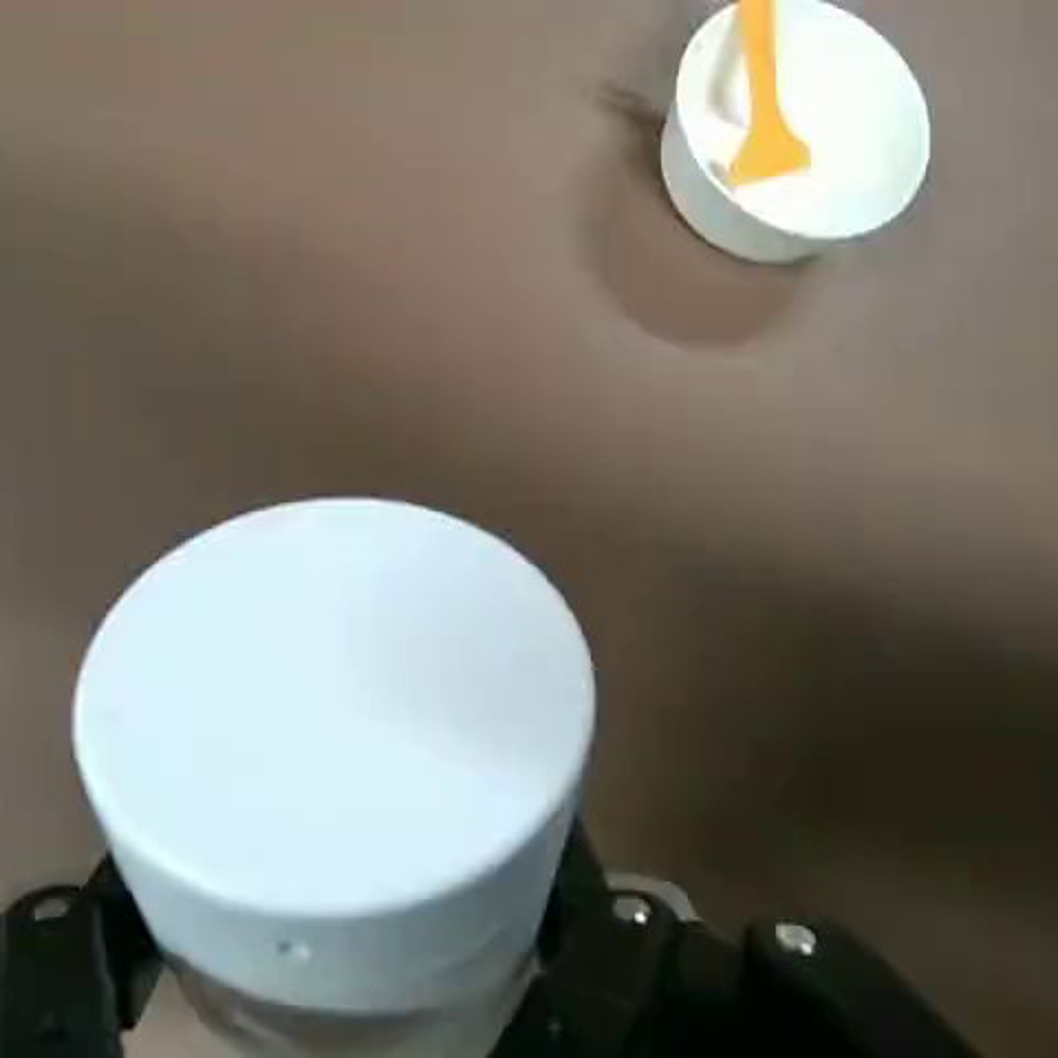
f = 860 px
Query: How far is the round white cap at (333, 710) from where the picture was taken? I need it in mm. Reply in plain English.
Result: It's 91 mm away.
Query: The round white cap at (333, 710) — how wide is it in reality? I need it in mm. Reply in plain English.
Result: The round white cap at (333, 710): about 54 mm.
